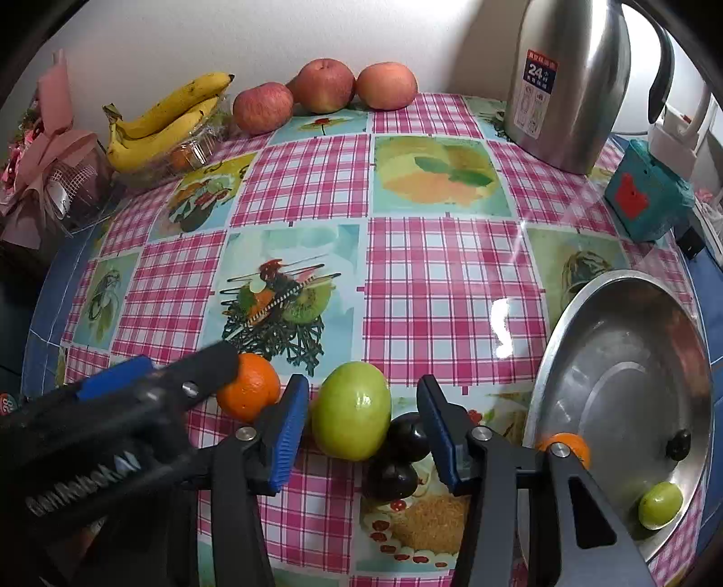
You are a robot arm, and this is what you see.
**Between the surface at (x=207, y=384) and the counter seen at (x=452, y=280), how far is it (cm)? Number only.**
15.2

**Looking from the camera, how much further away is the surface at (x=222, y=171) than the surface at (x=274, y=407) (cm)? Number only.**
16.5

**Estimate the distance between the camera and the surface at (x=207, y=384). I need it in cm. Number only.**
8.9

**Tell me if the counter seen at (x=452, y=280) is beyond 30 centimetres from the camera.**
no

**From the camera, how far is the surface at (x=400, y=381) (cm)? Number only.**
15.4

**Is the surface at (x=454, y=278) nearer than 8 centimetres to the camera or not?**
no

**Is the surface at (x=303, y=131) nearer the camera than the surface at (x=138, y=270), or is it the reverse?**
surface at (x=138, y=270)

